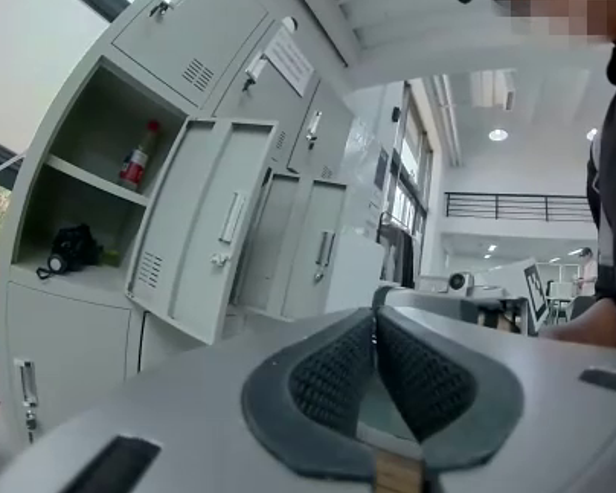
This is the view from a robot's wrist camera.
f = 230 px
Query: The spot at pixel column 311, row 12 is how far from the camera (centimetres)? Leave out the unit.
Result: 118.9
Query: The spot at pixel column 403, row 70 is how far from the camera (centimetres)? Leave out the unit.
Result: 140.5
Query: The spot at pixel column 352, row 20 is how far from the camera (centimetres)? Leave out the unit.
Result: 128.1
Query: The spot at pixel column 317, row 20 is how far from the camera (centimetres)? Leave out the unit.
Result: 125.2
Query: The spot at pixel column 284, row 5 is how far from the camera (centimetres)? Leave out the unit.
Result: 103.7
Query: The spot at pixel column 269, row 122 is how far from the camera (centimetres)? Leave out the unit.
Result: 41.7
